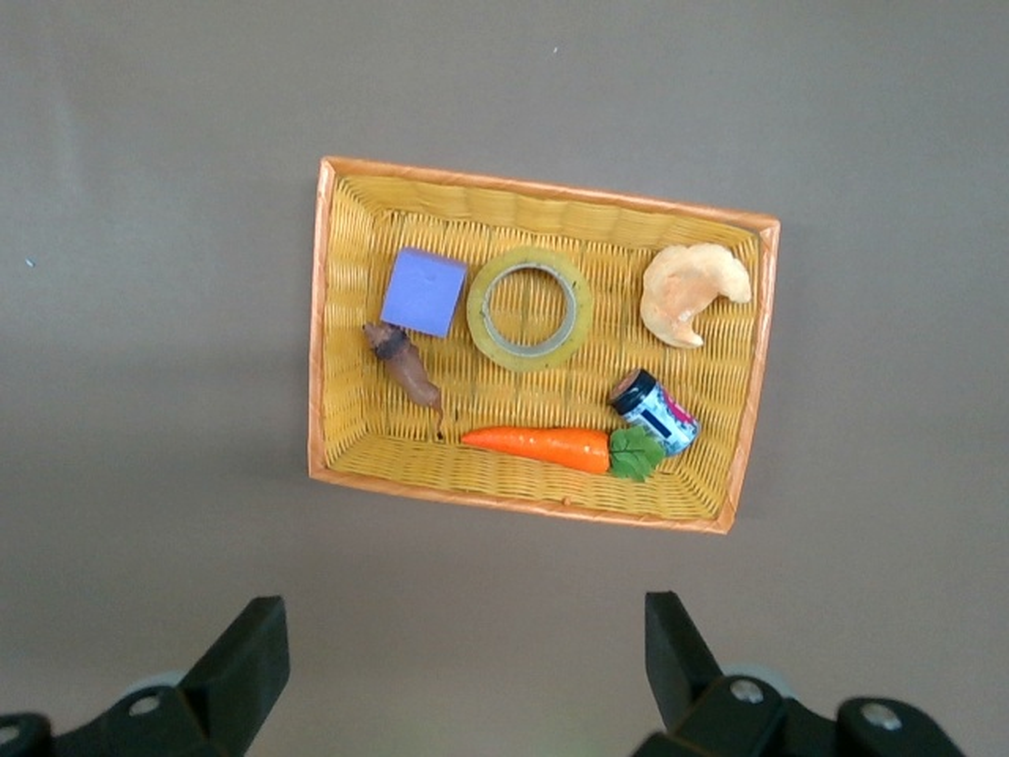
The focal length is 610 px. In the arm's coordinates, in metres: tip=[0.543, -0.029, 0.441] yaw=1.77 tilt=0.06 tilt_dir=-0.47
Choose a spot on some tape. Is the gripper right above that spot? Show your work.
Tape: at (524, 358)
Where the gripper would land: (508, 370)
Gap right in the picture ≈ 0.015 m
Gap up in the picture ≈ 0.015 m
Picture right, in the arm's axes = (cos(yaw), sin(yaw)) = (cos(1.77), sin(1.77)) = (-0.198, 0.980)
Picture up, in the arm's axes = (-sin(yaw), cos(yaw)) = (-0.980, -0.198)
Move = gap right × picture right + gap up × picture up = 0.015 × (-0.198, 0.980) + 0.015 × (-0.980, -0.198) = (-0.018, 0.012) m
Target = tip + move = (0.543, -0.029) + (-0.018, 0.012) = (0.525, -0.017) m
Distance to move = √((-0.018)² + 0.012²) = 0.022 m
Lined up (within 0.02 m)? 0.022 ≥ 0.02, so no
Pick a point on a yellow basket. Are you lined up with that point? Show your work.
Yellow basket: at (376, 442)
Where the gripper would land: (508, 370)
Gap right in the picture ≈ -0.129 m
Gap up in the picture ≈ -0.068 m
Picture right, in the arm's axes = (cos(yaw), sin(yaw)) = (cos(1.77), sin(1.77)) = (-0.198, 0.980)
Picture up, in the arm's axes = (-sin(yaw), cos(yaw)) = (-0.980, -0.198)
Move = gap right × picture right + gap up × picture up = -0.129 × (-0.198, 0.980) + (-0.068) × (-0.980, -0.198) = (0.092, -0.113) m
Target = tip + move = (0.543, -0.029) + (0.092, -0.113) = (0.635, -0.142) m
Distance to move = √(0.092² + (-0.113)²) = 0.146 m
Lined up (within 0.02 m)? 0.146 ≥ 0.02, so no
